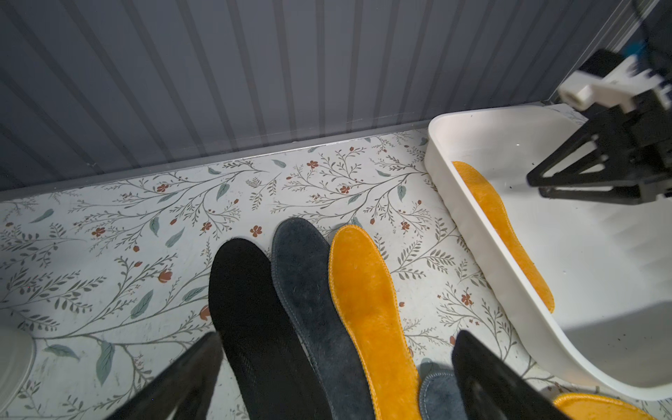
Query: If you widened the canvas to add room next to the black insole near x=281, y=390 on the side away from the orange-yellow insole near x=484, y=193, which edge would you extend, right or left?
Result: Left.
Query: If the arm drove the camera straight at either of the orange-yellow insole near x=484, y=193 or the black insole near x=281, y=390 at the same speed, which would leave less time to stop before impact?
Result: The black insole.
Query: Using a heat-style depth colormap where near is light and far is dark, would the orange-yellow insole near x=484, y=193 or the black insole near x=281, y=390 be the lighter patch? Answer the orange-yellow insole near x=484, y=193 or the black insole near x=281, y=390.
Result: The black insole.
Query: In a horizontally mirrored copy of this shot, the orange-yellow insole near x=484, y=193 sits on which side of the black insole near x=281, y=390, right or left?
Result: Left.
